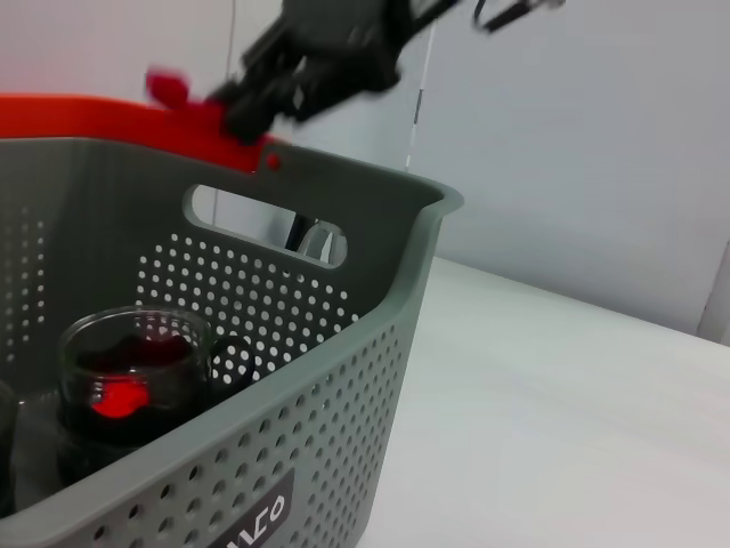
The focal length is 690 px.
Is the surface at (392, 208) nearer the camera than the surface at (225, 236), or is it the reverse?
the surface at (392, 208)
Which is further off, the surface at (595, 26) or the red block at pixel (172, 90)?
The surface at (595, 26) lies farther out.
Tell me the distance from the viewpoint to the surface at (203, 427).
Looks like 17.7 centimeters.
